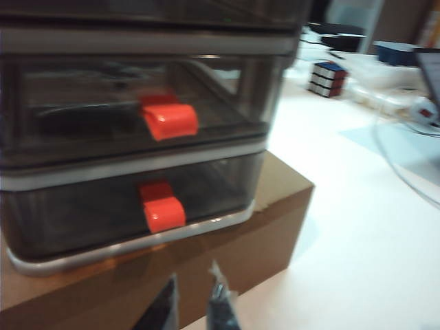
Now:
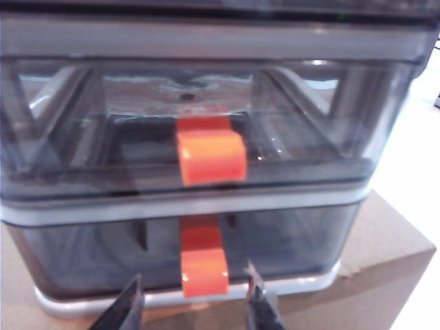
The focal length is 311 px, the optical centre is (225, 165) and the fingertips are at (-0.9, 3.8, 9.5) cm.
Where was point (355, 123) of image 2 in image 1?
[253, 99]
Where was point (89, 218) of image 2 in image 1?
[74, 180]
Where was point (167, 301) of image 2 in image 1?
[133, 246]
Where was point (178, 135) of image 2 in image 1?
[143, 108]
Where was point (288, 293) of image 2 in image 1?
[222, 227]
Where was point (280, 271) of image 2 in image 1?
[215, 212]
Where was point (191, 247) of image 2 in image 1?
[150, 198]
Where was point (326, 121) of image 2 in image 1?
[235, 98]
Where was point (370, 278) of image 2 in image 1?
[275, 210]
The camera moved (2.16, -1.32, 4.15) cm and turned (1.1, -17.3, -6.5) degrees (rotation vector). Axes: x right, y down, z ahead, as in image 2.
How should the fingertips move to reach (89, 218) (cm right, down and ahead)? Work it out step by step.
Match in image 1: (74, 180)
Lens distortion: small
Corrected for the turn = (74, 180) rotated by (-1.1, 17.3, 6.5) degrees = (177, 174)
Disparity in x = 177 − 89 = 88 px
Pixels from centre = 177 − 225 = -48 px
Depth = (focal length × move right − pixels from centre × move ahead) ÷ disparity = (311 × 2.16 − (-48) × 4.15) ÷ 88 = (671.76 − (-199.2)) ÷ 88 = 870.96 ÷ 88 = 9.9 cm
Right of the camera = (x − centre x) × depth ÷ focal length = (89 − 225) × 9.9 ÷ 311 = -4.3 cm
Down from the camera = (y − centre y) × depth ÷ focal length = (218 − 165) × 9.9 ÷ 311 = 1.7 cm
Offset = (right, down, depth) − fingertips = (-4.3, 1.7, 9.9) − (-0.9, 3.8, 9.5) = (-3.4, -2.1, 0.4) cm
Is that point where the fingertips would close? maybe
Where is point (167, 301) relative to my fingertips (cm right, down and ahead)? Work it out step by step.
Match in image 1: (133, 246)
Lens distortion: small
Corrected for the turn = (133, 246) rotated by (-1.1, 17.3, 6.5) degrees = (221, 243)
Disparity in y = 243 − 301 = -58 px
Pixels from centre = 243 − 165 = 78 px
Depth = (focal length × move down − pixels from centre × move ahead) ÷ disparity = (311 × (-1.32) − 78 × 4.15) ÷ (-58) = (-410.52 − 323.7) ÷ (-58) = -734.22 ÷ (-58) = 12.7 cm
Right of the camera = (x − centre x) × depth ÷ focal length = (167 − 225) × 12.7 ÷ 311 = -2.4 cm
Down from the camera = (y − centre y) × depth ÷ focal length = (301 − 165) × 12.7 ÷ 311 = 5.6 cm
Offset = (right, down, depth) − fingertips = (-2.4, 5.6, 12.7) − (-0.9, 3.8, 9.5) = (-1.5, 1.8, 3.2) cm
Is that point where the fingertips would close? no
